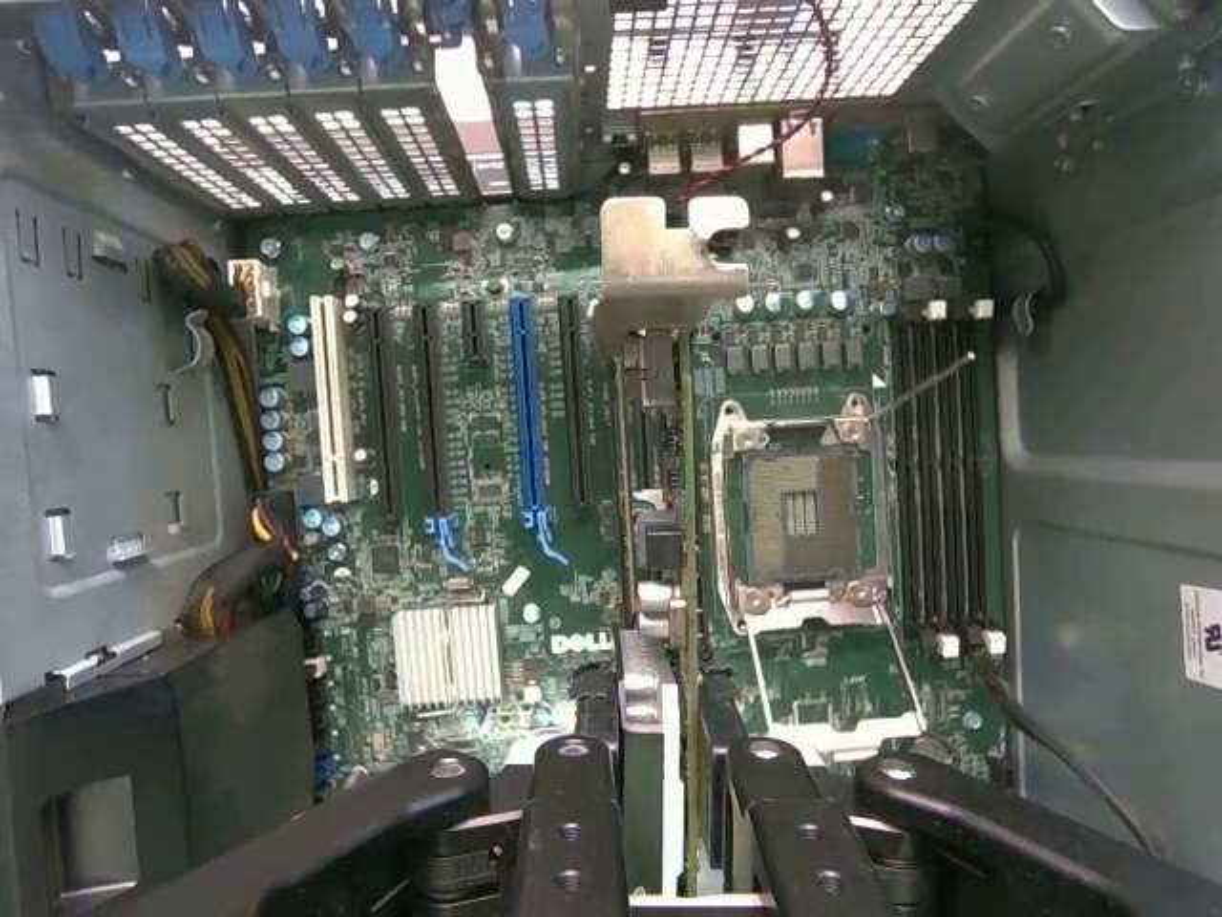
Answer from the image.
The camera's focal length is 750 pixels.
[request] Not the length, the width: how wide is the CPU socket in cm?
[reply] 7.7 cm
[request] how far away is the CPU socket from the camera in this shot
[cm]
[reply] 32.9 cm
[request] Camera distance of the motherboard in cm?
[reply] 32.6 cm
